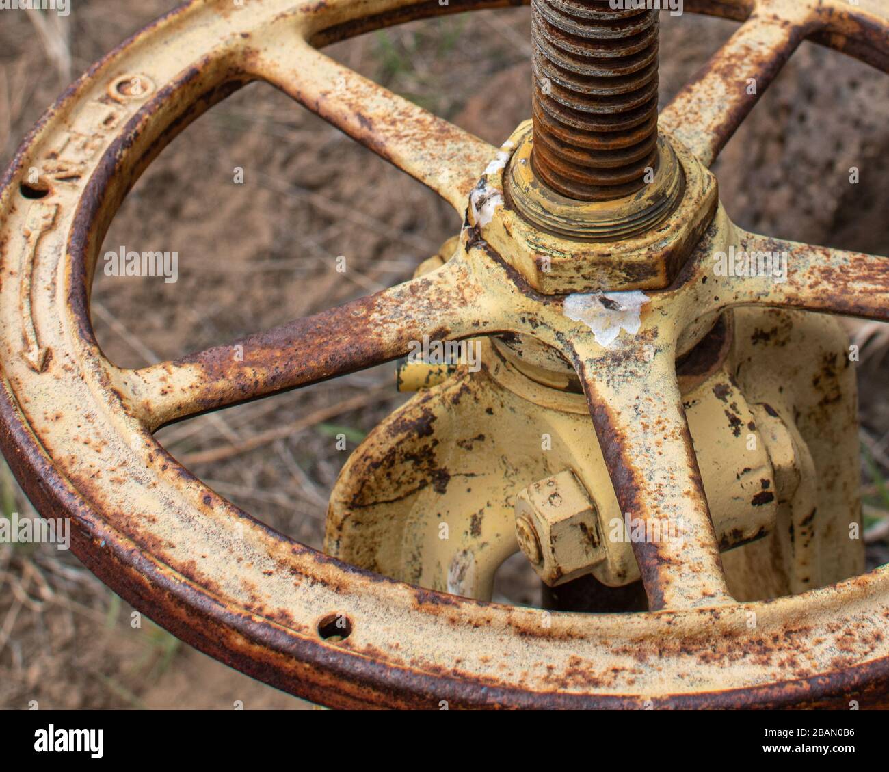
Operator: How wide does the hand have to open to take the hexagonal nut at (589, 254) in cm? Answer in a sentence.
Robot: The real-world width of the hexagonal nut at (589, 254) is close to 7.2 centimeters.
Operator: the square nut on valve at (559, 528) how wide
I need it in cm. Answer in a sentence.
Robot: In reality, the square nut on valve at (559, 528) is 3.3 centimeters wide.
